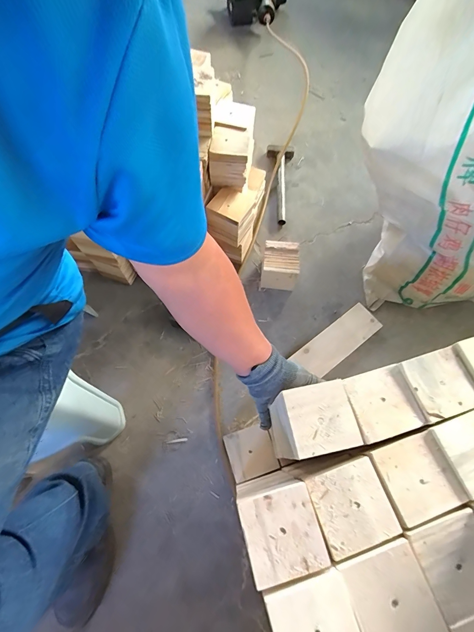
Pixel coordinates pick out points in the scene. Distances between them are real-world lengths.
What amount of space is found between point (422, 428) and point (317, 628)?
272mm

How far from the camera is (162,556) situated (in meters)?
0.607

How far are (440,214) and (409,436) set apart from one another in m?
0.513

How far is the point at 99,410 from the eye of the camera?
63.5cm

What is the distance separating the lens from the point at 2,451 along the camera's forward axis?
295mm

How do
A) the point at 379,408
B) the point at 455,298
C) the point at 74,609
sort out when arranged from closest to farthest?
the point at 379,408, the point at 74,609, the point at 455,298

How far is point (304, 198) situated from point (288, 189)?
0.080m

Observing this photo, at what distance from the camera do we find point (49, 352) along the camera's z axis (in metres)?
0.357

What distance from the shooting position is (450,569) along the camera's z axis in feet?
1.226

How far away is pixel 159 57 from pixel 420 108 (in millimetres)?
658

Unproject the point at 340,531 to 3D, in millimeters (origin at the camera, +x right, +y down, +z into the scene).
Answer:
(128, 267, 389)

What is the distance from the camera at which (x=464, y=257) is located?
70.8cm

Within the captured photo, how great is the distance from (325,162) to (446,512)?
1153mm

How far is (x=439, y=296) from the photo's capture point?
2.760 feet

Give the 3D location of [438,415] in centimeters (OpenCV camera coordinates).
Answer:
(28.6, 14.1, 44.6)

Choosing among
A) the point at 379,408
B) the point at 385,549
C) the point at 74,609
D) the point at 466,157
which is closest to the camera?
the point at 385,549

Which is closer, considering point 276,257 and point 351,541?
point 351,541

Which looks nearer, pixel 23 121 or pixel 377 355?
pixel 23 121

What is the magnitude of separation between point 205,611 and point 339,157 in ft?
4.486

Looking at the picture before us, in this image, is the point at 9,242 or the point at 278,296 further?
the point at 278,296

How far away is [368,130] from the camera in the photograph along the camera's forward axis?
72.2 cm

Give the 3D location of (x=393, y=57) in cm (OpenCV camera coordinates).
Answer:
(26.3, -43.4, 52.7)

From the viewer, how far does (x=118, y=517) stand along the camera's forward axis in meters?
0.637
